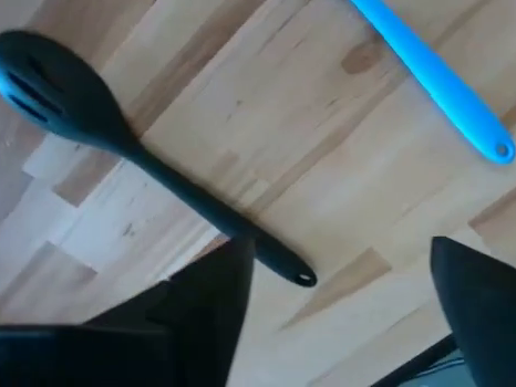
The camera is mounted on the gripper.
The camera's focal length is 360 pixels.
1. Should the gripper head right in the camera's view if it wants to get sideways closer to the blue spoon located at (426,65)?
yes
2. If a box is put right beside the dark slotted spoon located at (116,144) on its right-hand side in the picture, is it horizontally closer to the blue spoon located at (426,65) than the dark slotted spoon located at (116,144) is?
yes
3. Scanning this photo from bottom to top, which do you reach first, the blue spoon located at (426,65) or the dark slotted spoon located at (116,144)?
the dark slotted spoon
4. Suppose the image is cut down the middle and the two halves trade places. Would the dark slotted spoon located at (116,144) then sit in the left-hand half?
no
